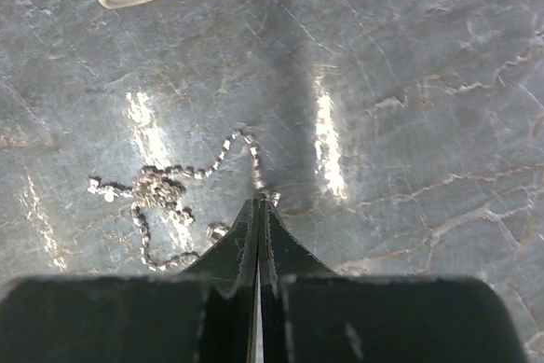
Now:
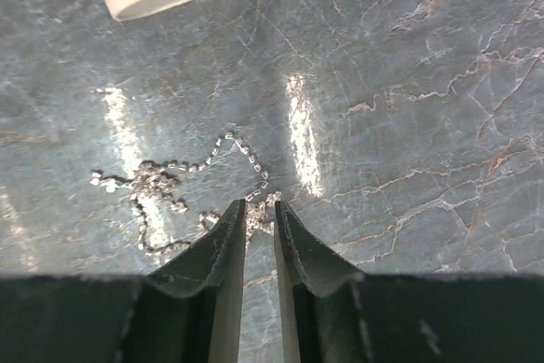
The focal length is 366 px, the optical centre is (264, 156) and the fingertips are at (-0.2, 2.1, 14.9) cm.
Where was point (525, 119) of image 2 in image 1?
out of view
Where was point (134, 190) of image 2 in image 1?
[135, 199]
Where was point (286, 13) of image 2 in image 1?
out of view
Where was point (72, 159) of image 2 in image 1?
[67, 164]
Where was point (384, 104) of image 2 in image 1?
[417, 99]
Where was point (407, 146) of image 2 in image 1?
[445, 147]
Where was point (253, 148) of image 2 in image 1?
[266, 151]
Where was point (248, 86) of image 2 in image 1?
[259, 80]
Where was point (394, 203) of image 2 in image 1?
[429, 213]
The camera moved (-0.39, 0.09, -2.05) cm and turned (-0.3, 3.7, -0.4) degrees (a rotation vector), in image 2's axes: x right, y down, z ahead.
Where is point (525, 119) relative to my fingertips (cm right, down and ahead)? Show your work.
Match in image 1: out of view, so can't triangulate
Depth ≈ 17.4 cm
Right of the camera ≈ 12.6 cm
Down from the camera ≈ -1.8 cm
From the fingertips = (right, down, depth) - fingertips = (12.6, -1.8, 17.4) - (-0.2, 2.1, 14.9) = (12.8, -3.9, 2.5) cm
Between the fingers? no
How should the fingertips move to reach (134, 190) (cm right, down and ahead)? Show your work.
Match in image 1: (135, 199)
Lens distortion: small
Without the rotation = (135, 199) rotated by (0.3, -3.7, 0.4) degrees = (108, 197)
Parallax in x = 108 - 134 = -26 px
Pixels from centre = 108 - 264 = -156 px
Depth = (focal length * move right - pixels from centre * move ahead) / parallax = (366 * (-0.39) - (-156) * (-2.05)) / (-26) = (-142.74 - 319.8) / (-26) = -462.54 / (-26) = 17.8 cm
Right of the camera = (x - centre x) * depth / focal length = (134 - 264) * 17.8 / 366 = -6.3 cm
Down from the camera = (y - centre y) * depth / focal length = (190 - 156) * 17.8 / 366 = 1.7 cm
From the fingertips = (right, down, depth) - fingertips = (-6.3, 1.7, 17.8) - (-0.2, 2.1, 14.9) = (-6.1, -0.4, 2.9) cm
Between the fingers? no
